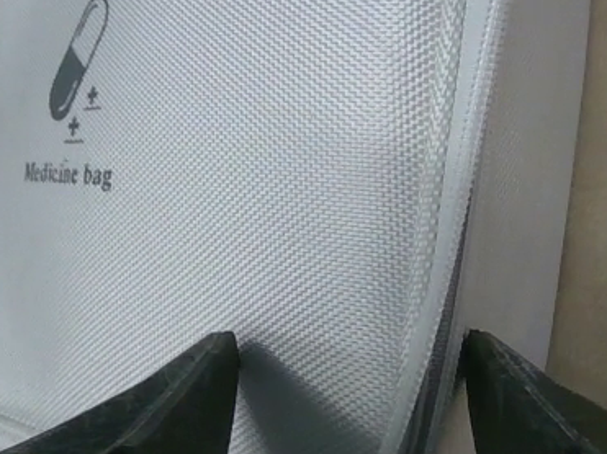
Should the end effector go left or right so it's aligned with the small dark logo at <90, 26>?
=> left
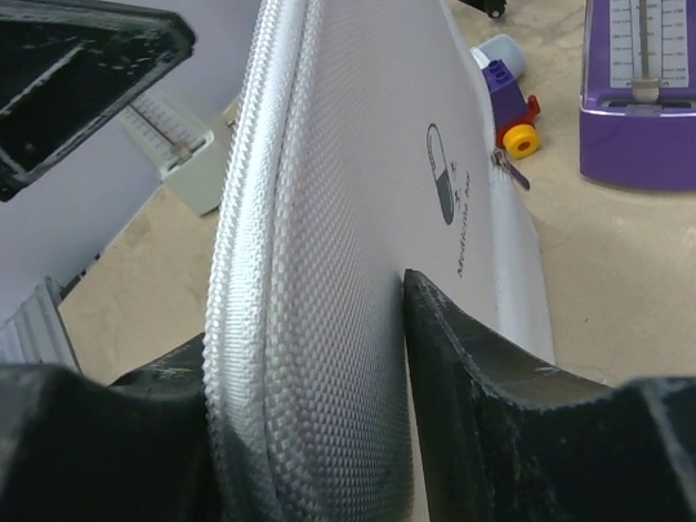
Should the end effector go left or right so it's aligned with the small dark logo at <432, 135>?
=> right
